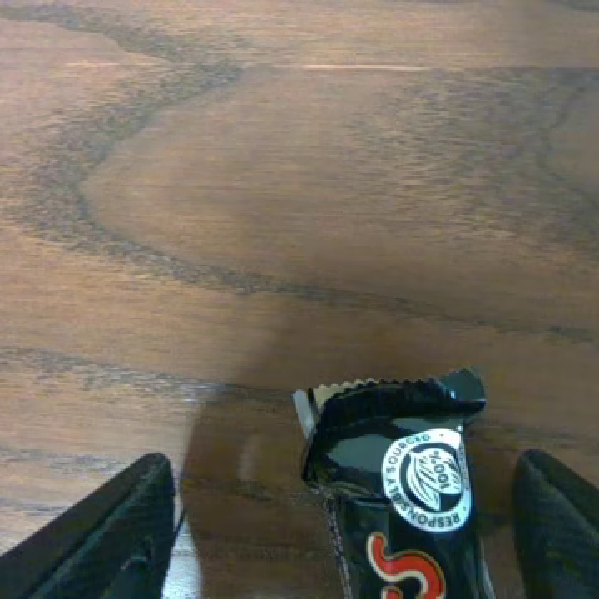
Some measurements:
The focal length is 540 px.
1. whats the distance to the dark packet from the gripper fingers
A rough figure will do.
0.02 m
